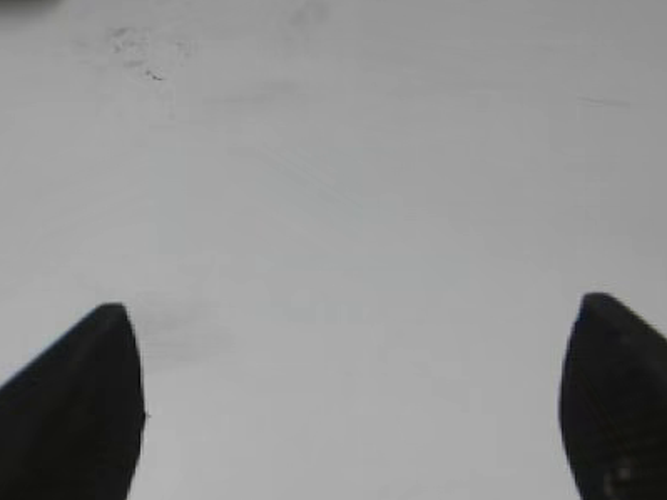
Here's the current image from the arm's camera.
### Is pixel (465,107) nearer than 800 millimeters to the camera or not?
yes

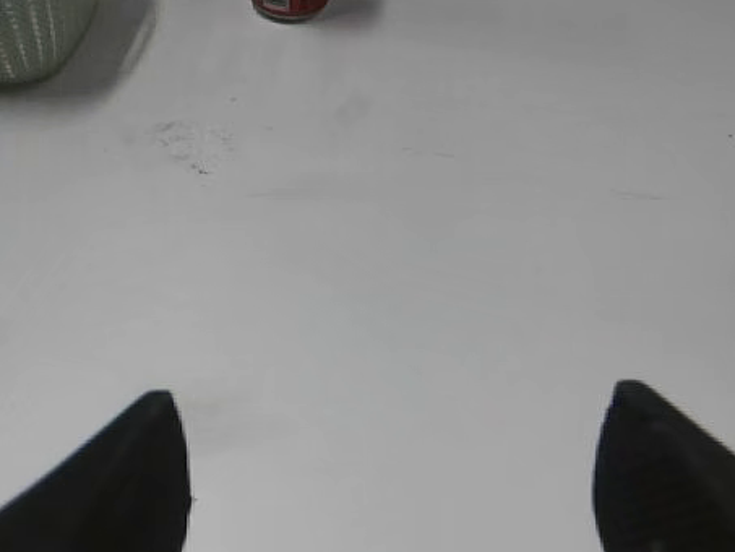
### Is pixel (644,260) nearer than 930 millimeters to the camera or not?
yes

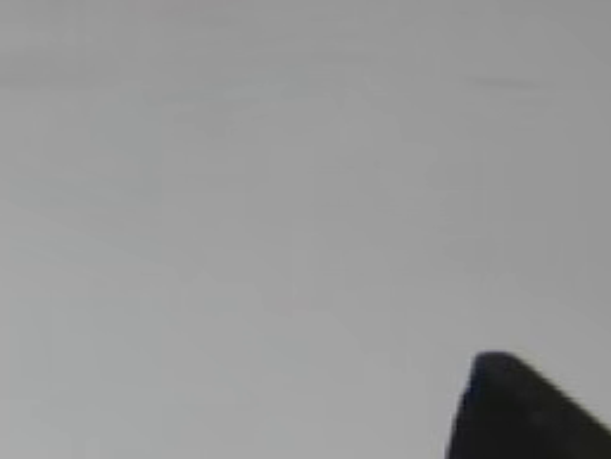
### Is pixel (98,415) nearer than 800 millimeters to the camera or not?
yes

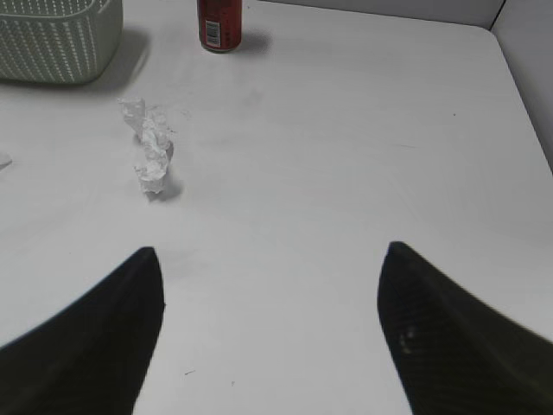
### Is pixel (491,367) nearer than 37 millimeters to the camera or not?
no

